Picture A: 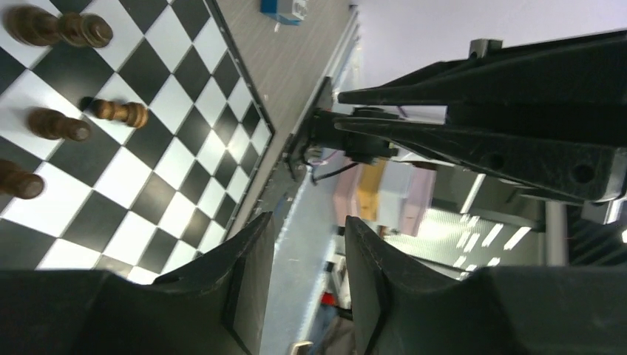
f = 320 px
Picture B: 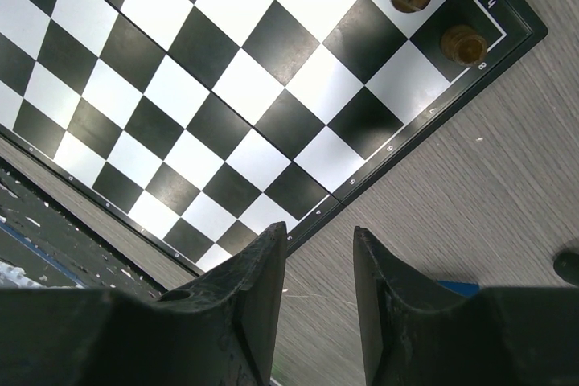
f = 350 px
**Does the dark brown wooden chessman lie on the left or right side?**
right

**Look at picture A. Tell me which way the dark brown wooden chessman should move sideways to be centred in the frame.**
right

